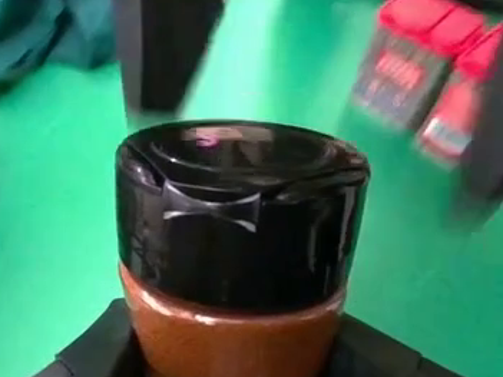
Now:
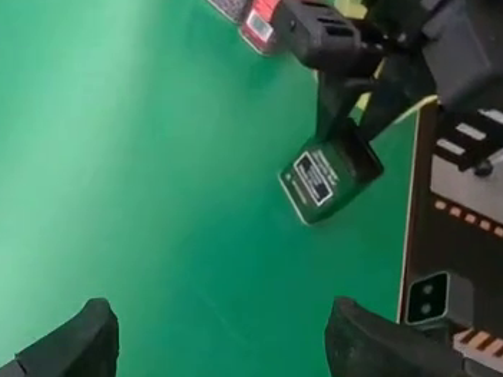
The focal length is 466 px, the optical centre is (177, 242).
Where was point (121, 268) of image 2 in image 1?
out of view
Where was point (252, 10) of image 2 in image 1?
[434, 117]
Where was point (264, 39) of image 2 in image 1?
[457, 151]
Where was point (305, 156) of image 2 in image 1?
out of view
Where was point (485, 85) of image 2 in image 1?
moved
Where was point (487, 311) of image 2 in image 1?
out of view
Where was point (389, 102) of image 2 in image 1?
out of view
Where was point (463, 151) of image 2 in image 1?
out of view
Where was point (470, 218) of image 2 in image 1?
out of view
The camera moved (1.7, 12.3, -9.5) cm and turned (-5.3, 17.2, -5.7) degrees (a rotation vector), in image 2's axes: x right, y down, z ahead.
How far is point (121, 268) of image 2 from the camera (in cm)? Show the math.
Match in image 1: out of view, so can't triangulate
Estimated depth: about 35.9 cm
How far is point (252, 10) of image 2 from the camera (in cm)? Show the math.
Match in image 1: (434, 117)
Lens distortion: small
Without the rotation = (434, 117) rotated by (5.3, -17.2, 5.7) degrees = (289, 104)
Shift in y = 104 - 10 = 94 px
Pixels from centre = 104 - 242 = -138 px
Depth = (focal length * move down - pixels from centre * move ahead) / shift = (466 * 12.3 - (-138) * (-9.5)) / 94 = (5731.8 - 1311) / 94 = 4420.8 / 94 = 47.0 cm
